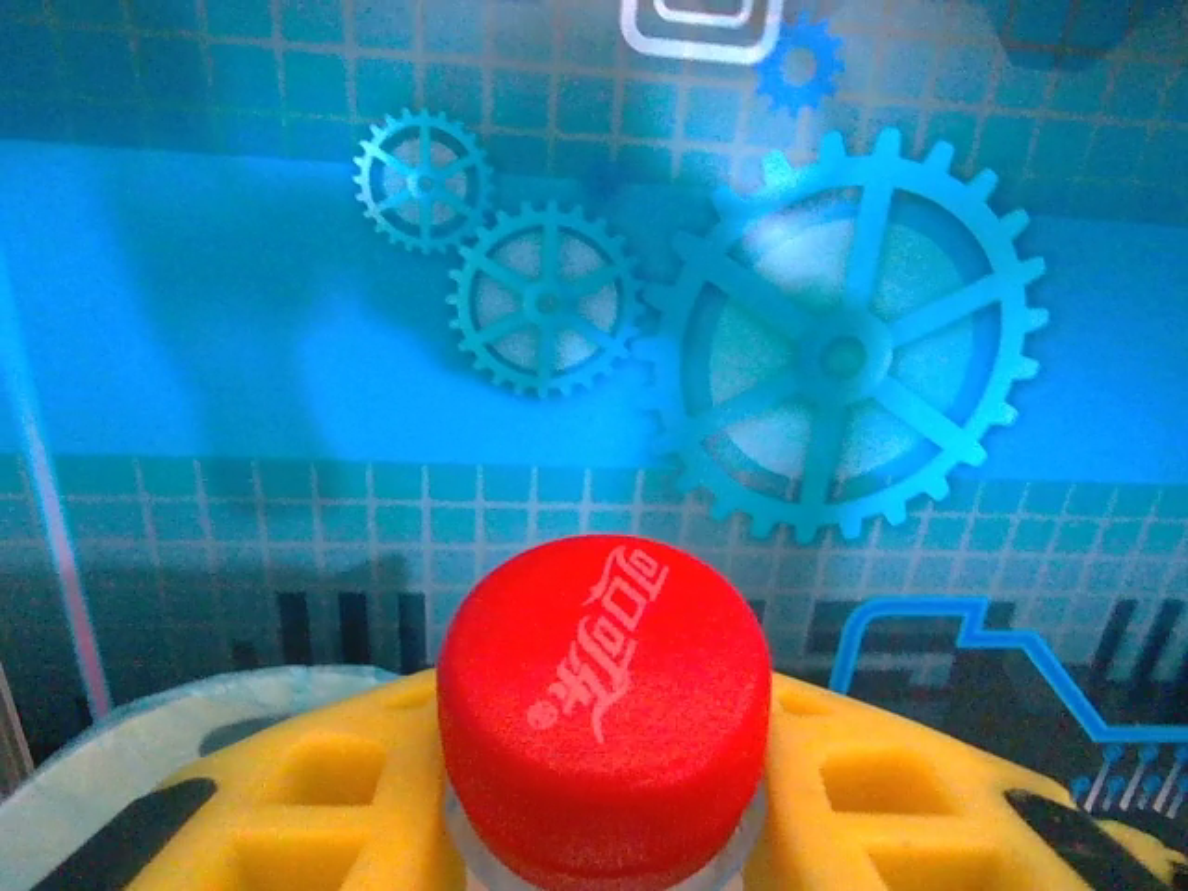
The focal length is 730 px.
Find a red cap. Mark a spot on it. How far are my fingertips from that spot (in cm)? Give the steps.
Where the fingertips would meet: pixel (603, 709), depth ≈ 9.3 cm
Red cap: pixel (604, 667), depth ≈ 6.9 cm
Forward = object depth - fingertip depth = 6.9 - 9.3 = -2.4 cm
Right of the fingertips ≈ 0.0 cm
Down from the fingertips ≈ -1.3 cm
Straight-line distance = √(forward² + right² + down²) = √((-2.4)² + 0.0² + (-1.3)²) = 2.7 cm
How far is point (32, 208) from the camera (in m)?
0.407
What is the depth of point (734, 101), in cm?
42.2
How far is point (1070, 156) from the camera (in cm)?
45.1
